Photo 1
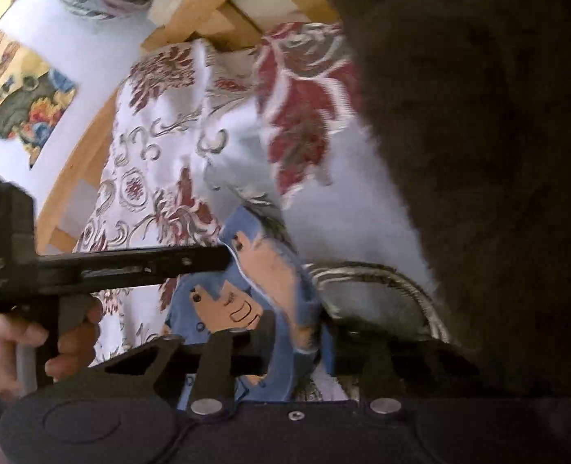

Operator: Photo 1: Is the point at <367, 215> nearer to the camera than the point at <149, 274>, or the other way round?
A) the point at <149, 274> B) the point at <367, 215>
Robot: B) the point at <367, 215>
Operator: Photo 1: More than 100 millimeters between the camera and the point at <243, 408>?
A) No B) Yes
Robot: A) No
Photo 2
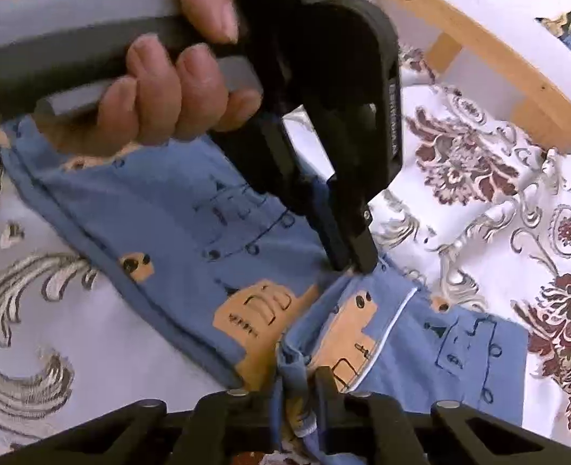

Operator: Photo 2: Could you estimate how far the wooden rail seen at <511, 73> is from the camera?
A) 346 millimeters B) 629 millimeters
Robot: B) 629 millimeters
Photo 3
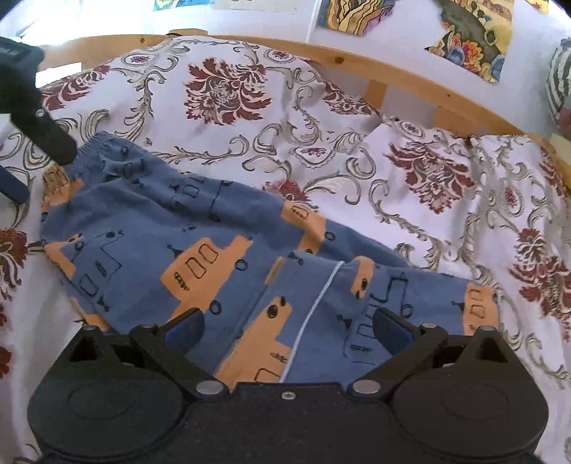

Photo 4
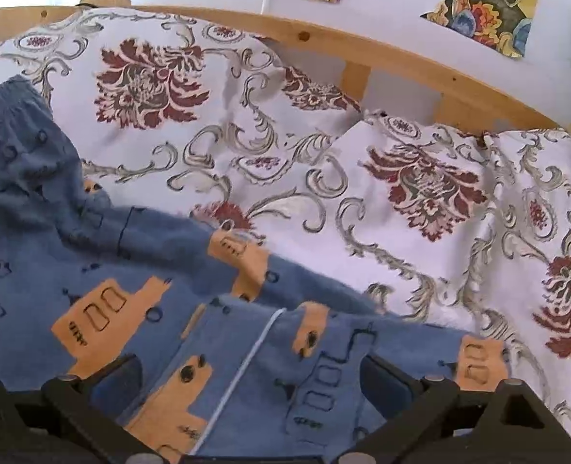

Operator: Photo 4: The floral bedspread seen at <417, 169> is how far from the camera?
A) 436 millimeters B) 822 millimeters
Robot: A) 436 millimeters
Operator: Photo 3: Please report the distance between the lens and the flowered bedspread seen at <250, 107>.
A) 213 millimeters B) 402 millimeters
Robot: B) 402 millimeters
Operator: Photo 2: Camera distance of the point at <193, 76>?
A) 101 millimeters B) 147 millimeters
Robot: B) 147 millimeters
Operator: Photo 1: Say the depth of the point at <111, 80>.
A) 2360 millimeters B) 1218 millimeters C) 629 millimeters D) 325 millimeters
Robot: C) 629 millimeters
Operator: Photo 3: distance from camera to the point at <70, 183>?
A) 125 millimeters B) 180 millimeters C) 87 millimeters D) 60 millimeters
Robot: B) 180 millimeters
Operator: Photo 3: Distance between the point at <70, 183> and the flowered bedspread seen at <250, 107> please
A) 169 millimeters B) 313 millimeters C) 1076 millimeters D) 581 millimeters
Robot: B) 313 millimeters
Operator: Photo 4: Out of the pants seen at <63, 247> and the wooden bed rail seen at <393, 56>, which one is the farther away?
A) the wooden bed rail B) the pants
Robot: A) the wooden bed rail
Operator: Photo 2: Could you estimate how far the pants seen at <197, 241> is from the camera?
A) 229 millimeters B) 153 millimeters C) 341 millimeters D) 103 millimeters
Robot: A) 229 millimeters
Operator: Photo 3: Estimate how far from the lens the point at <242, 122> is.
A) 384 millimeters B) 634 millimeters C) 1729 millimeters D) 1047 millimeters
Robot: A) 384 millimeters
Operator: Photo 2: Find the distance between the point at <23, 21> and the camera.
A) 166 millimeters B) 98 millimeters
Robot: B) 98 millimeters
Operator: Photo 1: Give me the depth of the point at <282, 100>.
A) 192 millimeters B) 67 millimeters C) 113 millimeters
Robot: C) 113 millimeters
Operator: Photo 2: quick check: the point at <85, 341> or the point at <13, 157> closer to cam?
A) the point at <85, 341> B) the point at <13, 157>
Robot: A) the point at <85, 341>
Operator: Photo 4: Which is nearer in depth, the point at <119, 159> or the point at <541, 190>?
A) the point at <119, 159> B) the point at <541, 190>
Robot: A) the point at <119, 159>
